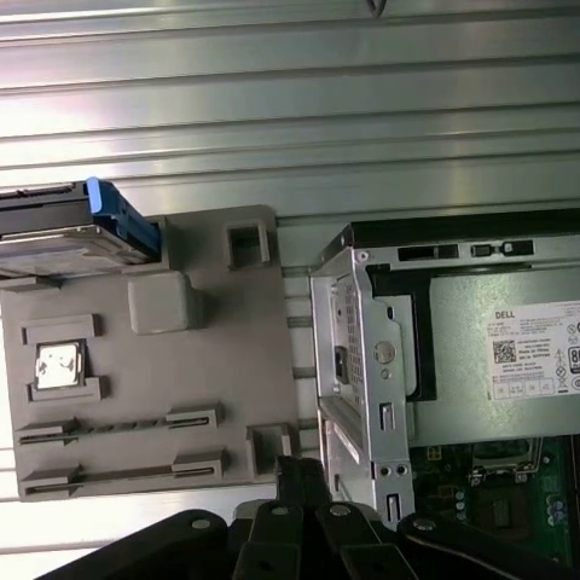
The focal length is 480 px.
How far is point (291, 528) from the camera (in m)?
0.10
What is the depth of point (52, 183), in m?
0.38
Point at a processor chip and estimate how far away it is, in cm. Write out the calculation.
Pixel: (59, 361)
Edges: (36, 366), (81, 365)
Span in the image = sqrt((81 - 36)**2 + (366 - 365)**2) = 45 px
True span ~ 3.4 cm
Distance = focal length * true span / span in the image = 480 * 3.4 / 45 = 36.3 cm
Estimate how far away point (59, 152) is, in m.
0.38
